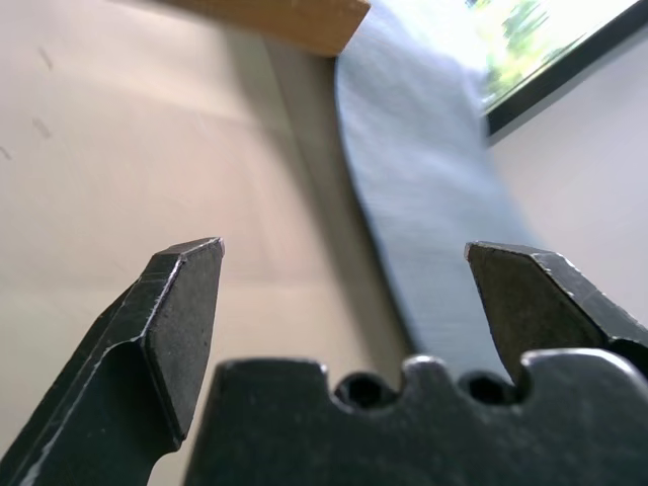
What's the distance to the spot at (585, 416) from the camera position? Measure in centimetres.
4.4cm or so.
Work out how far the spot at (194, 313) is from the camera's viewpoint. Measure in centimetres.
Maybe 8.1cm.
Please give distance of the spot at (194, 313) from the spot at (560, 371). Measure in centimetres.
Somewhere around 6.4cm.
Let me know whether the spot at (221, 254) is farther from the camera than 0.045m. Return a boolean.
true
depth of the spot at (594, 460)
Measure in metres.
0.040m or so.
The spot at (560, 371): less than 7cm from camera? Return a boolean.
true
